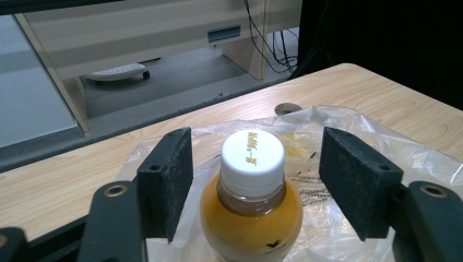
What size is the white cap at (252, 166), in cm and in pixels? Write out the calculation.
Physical size ≈ 3.1 cm
Edge pixels: (251, 195), (254, 130)
Apparent size = √((254 - 251)² + (195 - 130)²) = 65 px
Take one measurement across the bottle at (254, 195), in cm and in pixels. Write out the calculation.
Physical size ≈ 5.3 cm
Edge pixels: (202, 195), (298, 195)
Apparent size = 298 - 202 = 96 px
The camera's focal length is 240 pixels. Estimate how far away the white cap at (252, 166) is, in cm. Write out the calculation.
Distance from the camera = focal length · physical size / apparent size = 240 · 3.1 / 65 = 11.4 cm
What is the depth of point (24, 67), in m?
1.02
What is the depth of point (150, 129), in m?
0.39
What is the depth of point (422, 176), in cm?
22.2
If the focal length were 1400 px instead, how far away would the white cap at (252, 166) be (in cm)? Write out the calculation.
Distance from the camera = focal length · physical size / apparent size = 1400 · 3.1 / 65 = 66.8 cm
